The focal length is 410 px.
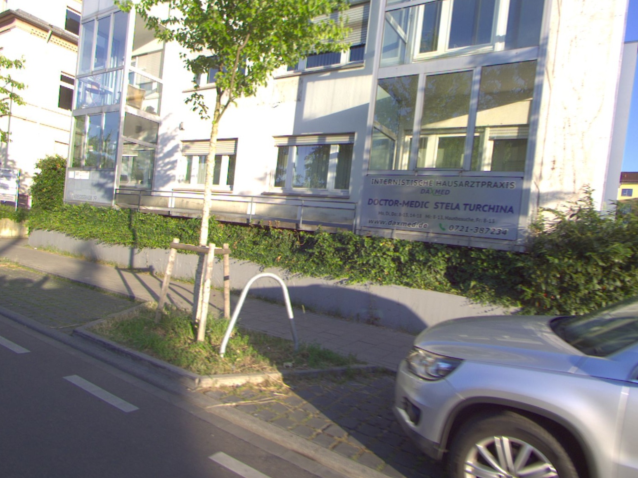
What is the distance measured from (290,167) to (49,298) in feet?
20.0

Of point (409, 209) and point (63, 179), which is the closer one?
point (409, 209)

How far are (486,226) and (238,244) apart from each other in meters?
5.32

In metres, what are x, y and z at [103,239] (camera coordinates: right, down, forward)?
(-5.87, 0.02, 11.23)

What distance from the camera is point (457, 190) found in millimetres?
6869

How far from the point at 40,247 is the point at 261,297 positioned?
31.1 ft

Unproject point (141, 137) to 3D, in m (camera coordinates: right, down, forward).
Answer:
(-6.09, -3.34, 14.24)

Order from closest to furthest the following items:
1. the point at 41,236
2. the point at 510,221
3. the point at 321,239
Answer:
1. the point at 510,221
2. the point at 321,239
3. the point at 41,236

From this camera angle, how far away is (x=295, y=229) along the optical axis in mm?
8782

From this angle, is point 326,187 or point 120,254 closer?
point 326,187

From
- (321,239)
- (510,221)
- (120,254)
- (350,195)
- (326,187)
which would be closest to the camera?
(510,221)

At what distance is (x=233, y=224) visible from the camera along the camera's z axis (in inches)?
401

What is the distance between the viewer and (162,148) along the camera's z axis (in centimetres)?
1356

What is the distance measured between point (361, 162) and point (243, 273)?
3.65m

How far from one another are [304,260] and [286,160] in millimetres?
4015

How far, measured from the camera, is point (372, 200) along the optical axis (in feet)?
25.3

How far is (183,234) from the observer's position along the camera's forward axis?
10.2 m

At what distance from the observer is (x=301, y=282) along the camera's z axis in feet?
25.9

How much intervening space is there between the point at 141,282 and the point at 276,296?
128 inches

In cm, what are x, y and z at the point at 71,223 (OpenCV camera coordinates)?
(-766, -46, 1280)

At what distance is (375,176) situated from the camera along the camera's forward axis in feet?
25.4

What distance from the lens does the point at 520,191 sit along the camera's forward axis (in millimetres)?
6355
